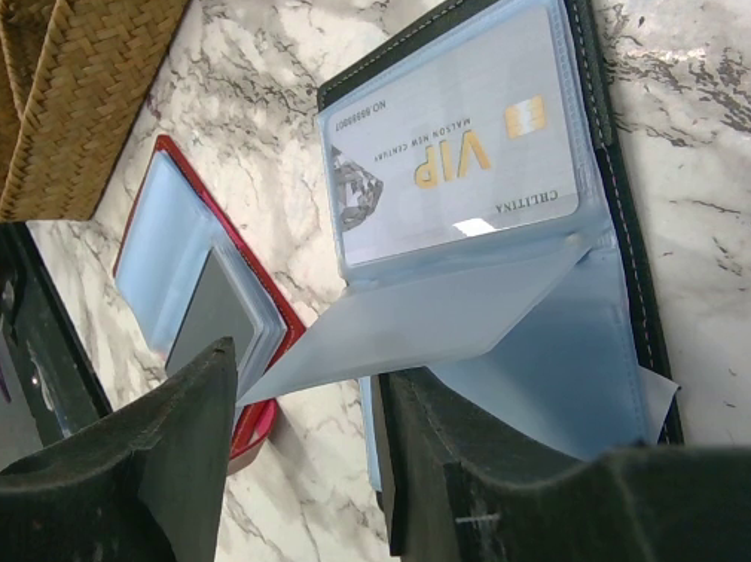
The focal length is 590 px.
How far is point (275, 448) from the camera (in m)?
0.262
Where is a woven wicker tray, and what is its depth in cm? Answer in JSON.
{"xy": [67, 3], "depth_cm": 26.9}
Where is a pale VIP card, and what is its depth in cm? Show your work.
Pixel: (454, 152)
Endpoints: (428, 60), (469, 235)
Apparent size = √((469 - 428)² + (235 - 60)²) = 180 px
Actual size ≈ 5.4 cm
Depth = focal length · actual size / apparent size = 590 · 5.4 / 180 = 17.7 cm
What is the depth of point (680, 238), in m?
0.135
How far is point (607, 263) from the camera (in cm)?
14.2
